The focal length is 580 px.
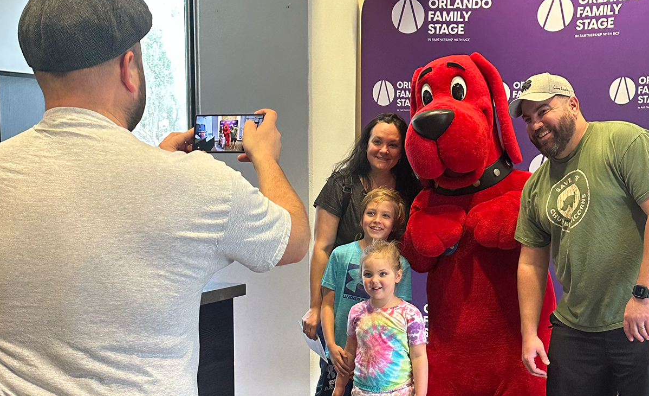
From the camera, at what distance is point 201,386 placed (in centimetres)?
214

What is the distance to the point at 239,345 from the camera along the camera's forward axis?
3786 mm

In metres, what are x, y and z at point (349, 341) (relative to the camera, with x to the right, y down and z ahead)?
(0.09, 0.53, 2.16)

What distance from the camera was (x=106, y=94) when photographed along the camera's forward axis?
106cm

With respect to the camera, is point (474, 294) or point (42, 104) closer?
point (474, 294)

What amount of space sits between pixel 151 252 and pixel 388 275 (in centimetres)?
122

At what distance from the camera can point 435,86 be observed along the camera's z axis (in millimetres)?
2131

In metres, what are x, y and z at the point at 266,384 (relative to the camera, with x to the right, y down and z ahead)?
(-0.37, 1.19, 3.72)

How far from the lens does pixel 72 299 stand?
0.94 meters

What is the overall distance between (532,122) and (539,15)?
66.1 inches

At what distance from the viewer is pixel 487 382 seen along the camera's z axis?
199 cm

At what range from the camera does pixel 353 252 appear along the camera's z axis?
2.28 m

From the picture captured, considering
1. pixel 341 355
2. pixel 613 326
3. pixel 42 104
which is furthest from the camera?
pixel 42 104

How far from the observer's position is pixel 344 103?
3.70 metres

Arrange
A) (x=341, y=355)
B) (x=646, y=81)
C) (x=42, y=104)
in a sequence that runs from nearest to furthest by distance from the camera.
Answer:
(x=341, y=355) < (x=646, y=81) < (x=42, y=104)

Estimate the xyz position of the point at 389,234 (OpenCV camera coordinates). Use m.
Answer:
(0.25, 0.14, 2.21)

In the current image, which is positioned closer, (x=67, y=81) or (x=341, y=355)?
(x=67, y=81)

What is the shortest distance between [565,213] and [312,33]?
209cm

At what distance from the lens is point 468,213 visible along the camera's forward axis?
203 cm

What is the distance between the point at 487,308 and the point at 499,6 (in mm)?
2144

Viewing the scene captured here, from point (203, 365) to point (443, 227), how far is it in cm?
101

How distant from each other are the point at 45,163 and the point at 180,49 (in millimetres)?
3280

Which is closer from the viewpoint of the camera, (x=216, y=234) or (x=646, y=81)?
(x=216, y=234)
